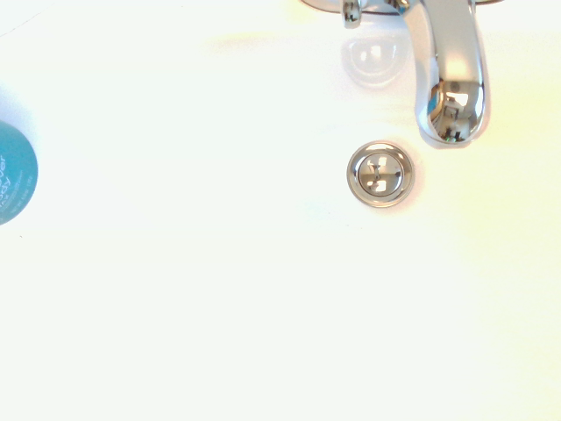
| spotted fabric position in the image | spotted fabric not found |
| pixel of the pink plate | can't see any pink plate |
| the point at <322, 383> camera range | 17.8in |
